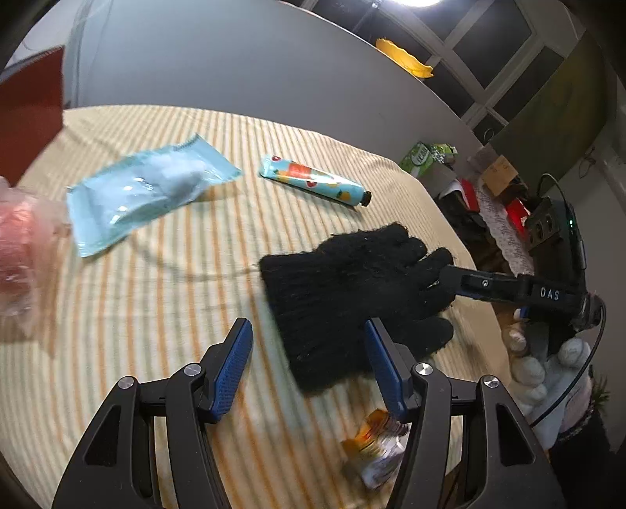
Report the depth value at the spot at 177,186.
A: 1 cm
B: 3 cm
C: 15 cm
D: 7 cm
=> C: 15 cm
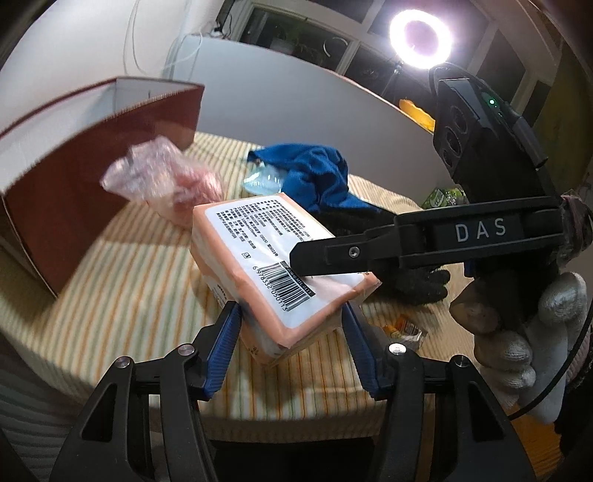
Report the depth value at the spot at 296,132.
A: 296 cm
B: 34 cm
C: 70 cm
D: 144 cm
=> C: 70 cm
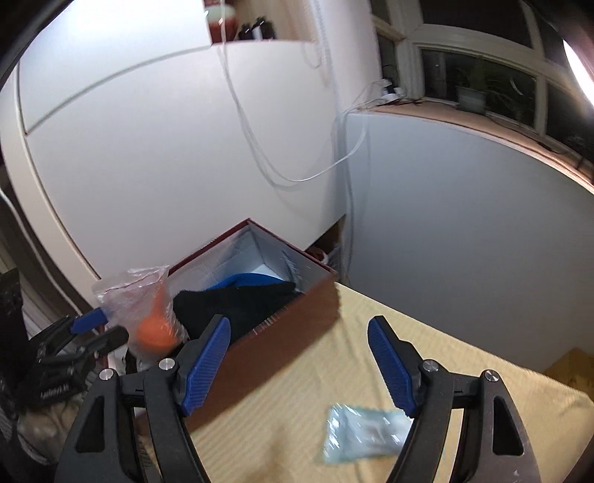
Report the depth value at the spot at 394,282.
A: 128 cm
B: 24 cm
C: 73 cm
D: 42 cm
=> C: 73 cm
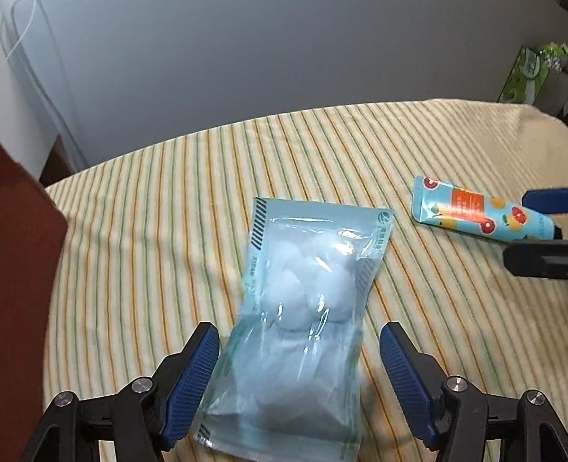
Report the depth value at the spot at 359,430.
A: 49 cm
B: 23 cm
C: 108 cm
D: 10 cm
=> D: 10 cm
